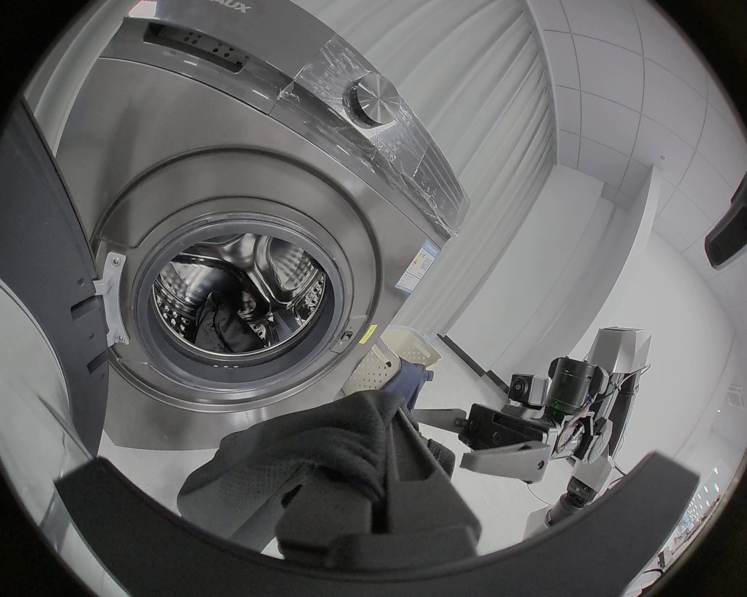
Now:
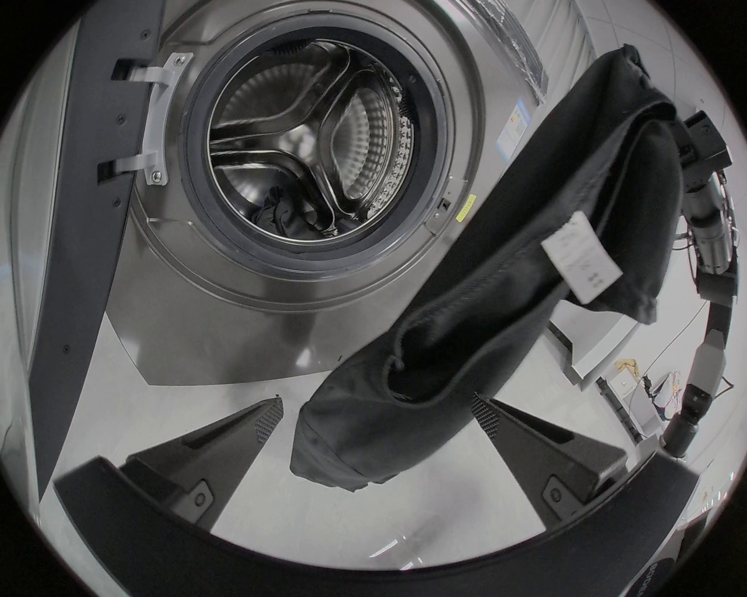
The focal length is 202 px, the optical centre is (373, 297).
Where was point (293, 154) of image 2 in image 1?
[233, 259]
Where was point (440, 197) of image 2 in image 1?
[343, 332]
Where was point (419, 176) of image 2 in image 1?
[324, 316]
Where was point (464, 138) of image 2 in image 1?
[363, 289]
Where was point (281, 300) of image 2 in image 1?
[217, 403]
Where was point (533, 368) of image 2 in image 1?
hidden
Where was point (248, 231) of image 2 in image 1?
[191, 356]
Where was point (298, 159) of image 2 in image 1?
[237, 263]
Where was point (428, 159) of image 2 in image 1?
[330, 308]
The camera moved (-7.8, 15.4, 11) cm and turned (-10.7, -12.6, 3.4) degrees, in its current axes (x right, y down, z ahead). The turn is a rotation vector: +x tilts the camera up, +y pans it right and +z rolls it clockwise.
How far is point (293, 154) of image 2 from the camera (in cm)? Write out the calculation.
Same point in image 1: (233, 259)
Lens distortion: too large to triangulate
Depth by eye ≈ 37.2 cm
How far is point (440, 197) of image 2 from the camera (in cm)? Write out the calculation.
Same point in image 1: (343, 332)
Lens distortion: too large to triangulate
Depth by eye ≈ 29.3 cm
